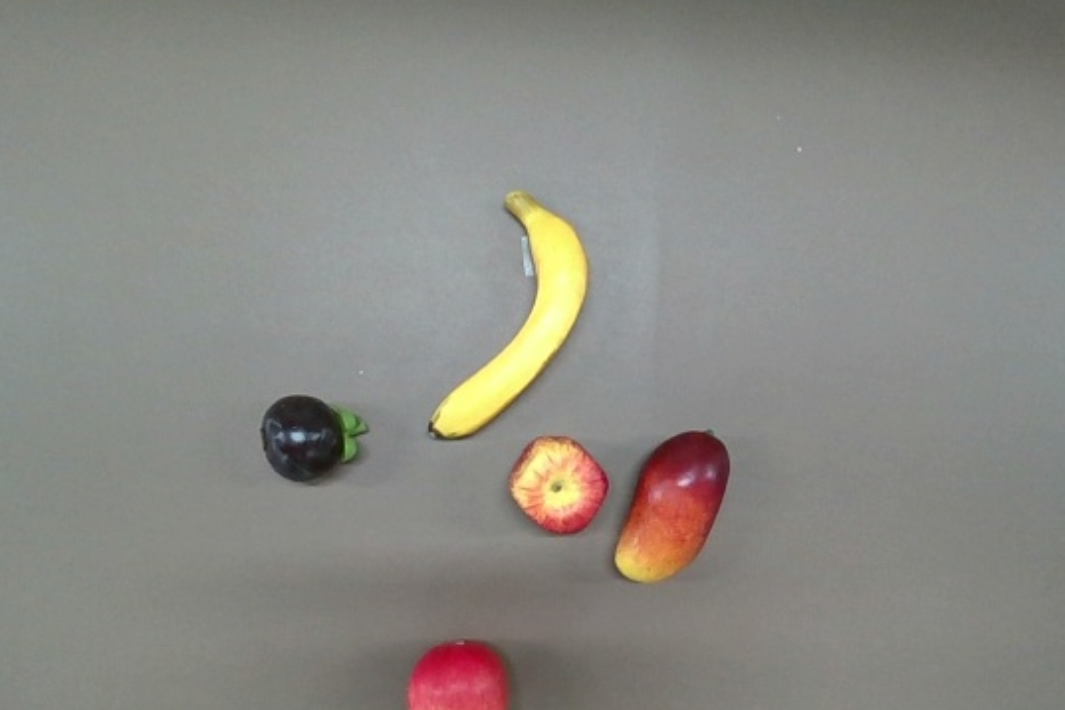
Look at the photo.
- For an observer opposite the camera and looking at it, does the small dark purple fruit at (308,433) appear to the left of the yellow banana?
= no
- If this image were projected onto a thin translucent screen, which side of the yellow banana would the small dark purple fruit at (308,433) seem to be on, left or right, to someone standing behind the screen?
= right
